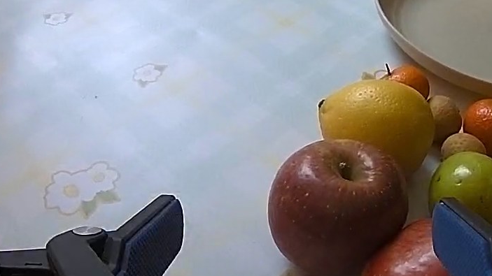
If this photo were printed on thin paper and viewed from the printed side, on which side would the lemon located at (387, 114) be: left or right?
Right
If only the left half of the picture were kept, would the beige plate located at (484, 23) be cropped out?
Yes
